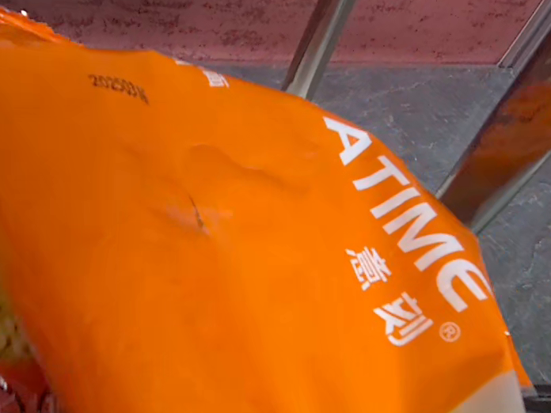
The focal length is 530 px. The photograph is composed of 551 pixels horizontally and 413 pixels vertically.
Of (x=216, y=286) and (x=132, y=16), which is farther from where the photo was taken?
(x=132, y=16)

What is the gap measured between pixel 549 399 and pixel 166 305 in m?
0.12

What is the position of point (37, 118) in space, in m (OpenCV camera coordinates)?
(-0.053, -0.018, 0.119)

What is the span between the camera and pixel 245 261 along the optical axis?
12.6 cm

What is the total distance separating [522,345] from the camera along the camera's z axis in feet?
1.43

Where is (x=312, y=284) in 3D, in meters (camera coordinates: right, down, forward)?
(0.009, 0.019, 0.137)

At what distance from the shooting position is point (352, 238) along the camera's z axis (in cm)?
15.7

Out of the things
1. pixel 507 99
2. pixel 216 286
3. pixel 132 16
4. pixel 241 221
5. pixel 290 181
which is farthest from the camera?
pixel 132 16

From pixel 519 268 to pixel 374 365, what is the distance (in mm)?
419

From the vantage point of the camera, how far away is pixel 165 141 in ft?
0.45

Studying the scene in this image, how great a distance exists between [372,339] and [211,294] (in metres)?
0.05

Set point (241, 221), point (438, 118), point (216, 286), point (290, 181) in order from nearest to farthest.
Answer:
1. point (216, 286)
2. point (241, 221)
3. point (290, 181)
4. point (438, 118)

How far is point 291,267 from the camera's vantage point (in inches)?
5.35

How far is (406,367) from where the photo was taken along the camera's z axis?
5.14 inches

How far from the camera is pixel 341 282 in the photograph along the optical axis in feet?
0.47

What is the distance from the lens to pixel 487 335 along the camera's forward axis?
136 mm

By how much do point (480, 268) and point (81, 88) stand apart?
4.61 inches

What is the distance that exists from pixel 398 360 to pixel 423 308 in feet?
0.05

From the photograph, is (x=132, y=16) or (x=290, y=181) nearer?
(x=290, y=181)

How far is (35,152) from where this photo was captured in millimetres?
113

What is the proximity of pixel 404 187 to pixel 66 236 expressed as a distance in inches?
4.28

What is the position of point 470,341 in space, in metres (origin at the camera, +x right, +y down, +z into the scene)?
(0.049, 0.032, 0.134)

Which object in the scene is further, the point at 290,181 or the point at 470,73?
the point at 470,73
